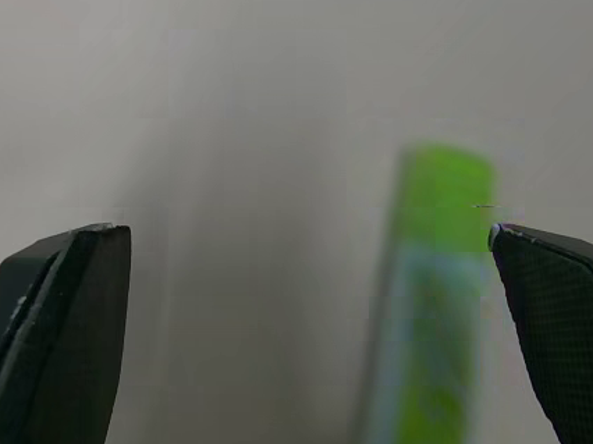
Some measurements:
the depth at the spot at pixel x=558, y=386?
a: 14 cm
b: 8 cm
b: 8 cm
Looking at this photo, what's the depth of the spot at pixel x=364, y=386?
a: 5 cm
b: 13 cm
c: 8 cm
b: 13 cm
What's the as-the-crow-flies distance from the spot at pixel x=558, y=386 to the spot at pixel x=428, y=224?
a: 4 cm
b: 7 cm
b: 7 cm
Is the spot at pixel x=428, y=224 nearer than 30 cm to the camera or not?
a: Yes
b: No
a: Yes
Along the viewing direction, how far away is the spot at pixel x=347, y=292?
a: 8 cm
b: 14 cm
b: 14 cm
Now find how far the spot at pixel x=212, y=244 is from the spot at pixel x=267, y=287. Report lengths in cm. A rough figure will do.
2 cm
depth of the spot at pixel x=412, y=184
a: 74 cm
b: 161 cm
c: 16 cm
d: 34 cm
c: 16 cm
